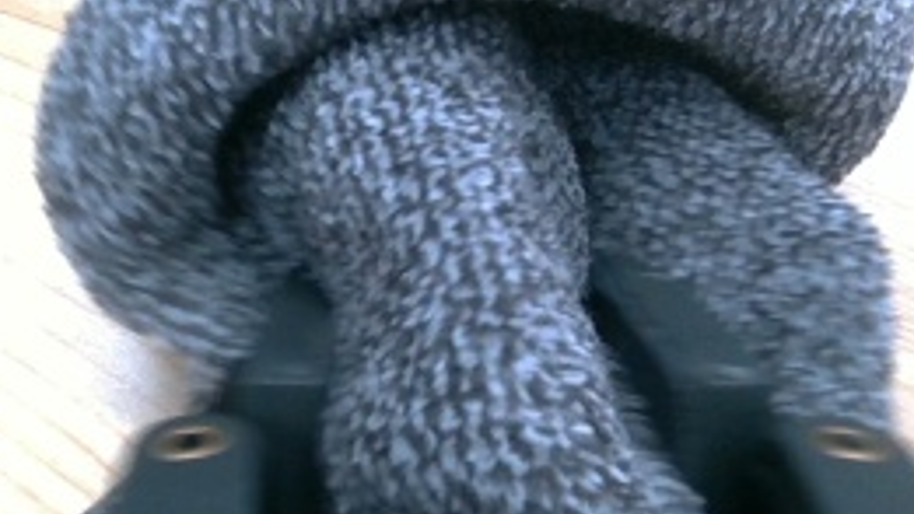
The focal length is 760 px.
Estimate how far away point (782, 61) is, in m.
0.081
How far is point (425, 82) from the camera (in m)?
0.076
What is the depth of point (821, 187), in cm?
8.7
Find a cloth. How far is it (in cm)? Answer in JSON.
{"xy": [460, 431], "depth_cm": 6.4}
